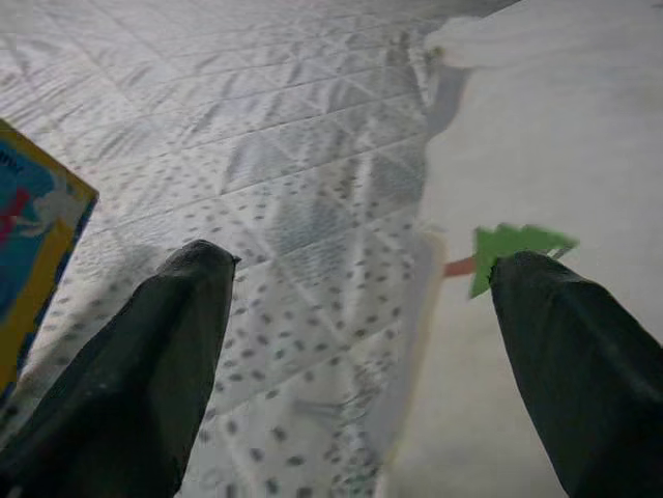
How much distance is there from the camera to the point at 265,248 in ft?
1.183

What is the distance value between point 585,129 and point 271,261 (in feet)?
0.773

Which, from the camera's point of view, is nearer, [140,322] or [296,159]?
[140,322]

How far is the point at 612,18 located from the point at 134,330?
1.259 feet

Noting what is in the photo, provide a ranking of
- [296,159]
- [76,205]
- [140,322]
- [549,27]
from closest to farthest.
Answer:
[140,322] → [76,205] → [549,27] → [296,159]

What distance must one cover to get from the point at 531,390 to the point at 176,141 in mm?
482

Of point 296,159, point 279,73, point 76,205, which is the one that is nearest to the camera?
point 76,205

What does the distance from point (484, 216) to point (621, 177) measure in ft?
0.206

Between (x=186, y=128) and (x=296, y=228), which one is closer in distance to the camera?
(x=296, y=228)

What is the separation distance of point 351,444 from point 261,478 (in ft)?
0.174

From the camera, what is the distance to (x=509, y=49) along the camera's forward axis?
349mm

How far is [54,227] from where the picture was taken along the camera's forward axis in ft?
0.911

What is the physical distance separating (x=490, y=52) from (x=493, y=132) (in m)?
0.139

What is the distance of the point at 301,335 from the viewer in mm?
297

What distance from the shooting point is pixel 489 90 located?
1.013 feet

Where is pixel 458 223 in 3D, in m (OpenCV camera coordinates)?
(0.071, -0.012, 0.237)

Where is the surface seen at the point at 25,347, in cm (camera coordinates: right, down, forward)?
(-18.6, 6.1, 25.6)

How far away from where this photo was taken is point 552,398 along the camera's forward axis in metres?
0.077

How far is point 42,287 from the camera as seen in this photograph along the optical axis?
0.880ft

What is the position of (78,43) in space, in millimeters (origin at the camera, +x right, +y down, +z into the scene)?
(-443, -354, 736)

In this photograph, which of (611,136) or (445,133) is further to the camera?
(445,133)

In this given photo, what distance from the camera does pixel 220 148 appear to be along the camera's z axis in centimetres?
48.0

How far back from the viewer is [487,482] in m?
0.157
